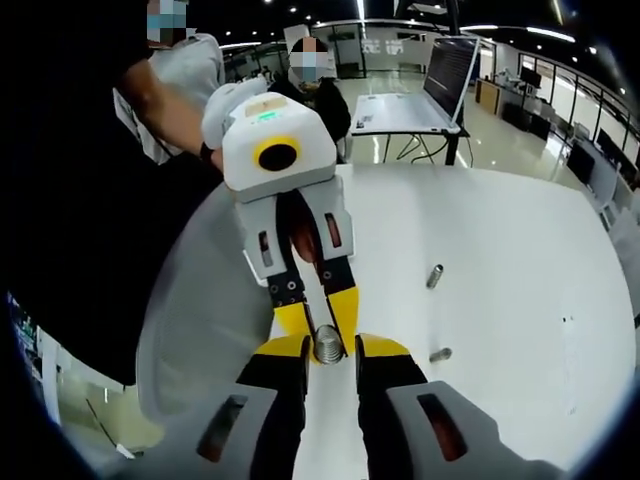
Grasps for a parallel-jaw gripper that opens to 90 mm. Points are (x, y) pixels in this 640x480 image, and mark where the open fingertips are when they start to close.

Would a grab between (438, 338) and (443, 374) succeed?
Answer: Yes

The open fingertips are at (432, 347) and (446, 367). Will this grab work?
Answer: Yes

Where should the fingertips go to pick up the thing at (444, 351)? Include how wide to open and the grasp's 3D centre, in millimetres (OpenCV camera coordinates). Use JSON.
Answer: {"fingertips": [[435, 345], [443, 368]], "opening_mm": 37, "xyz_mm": [148, 151, 228]}

